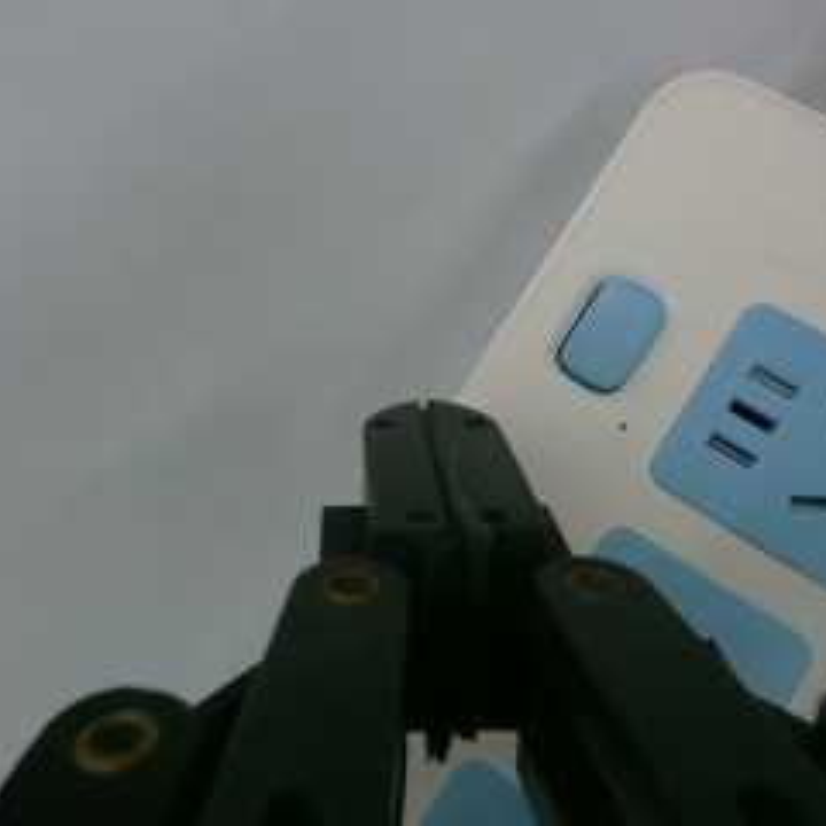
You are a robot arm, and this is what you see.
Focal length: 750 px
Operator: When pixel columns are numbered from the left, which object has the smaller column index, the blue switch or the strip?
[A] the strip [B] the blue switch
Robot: [B] the blue switch
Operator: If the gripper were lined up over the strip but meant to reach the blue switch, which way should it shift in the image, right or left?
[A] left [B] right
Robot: [A] left
